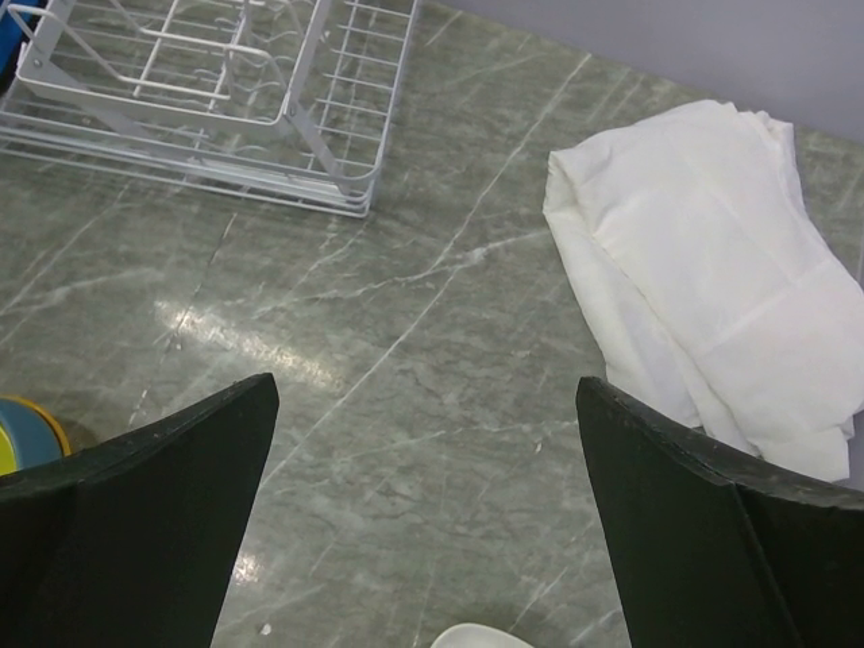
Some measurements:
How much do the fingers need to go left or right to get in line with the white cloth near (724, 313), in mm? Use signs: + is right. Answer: 259
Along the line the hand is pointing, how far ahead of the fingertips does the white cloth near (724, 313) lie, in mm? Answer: 233
